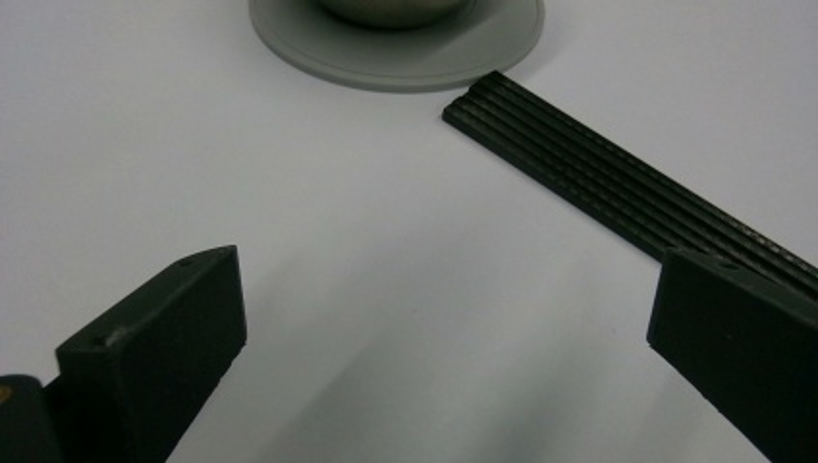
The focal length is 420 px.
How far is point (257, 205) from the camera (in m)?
0.153
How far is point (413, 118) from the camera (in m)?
0.180
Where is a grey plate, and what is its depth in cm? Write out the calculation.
Pixel: (431, 58)
Edge pixels: (271, 46), (531, 46)
Apparent span = 531 - 271 = 260 px
Real span ≈ 12.6 cm
Depth = focal length × real span / apparent span = 420 × 12.6 / 260 = 20.4 cm
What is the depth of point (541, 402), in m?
0.122
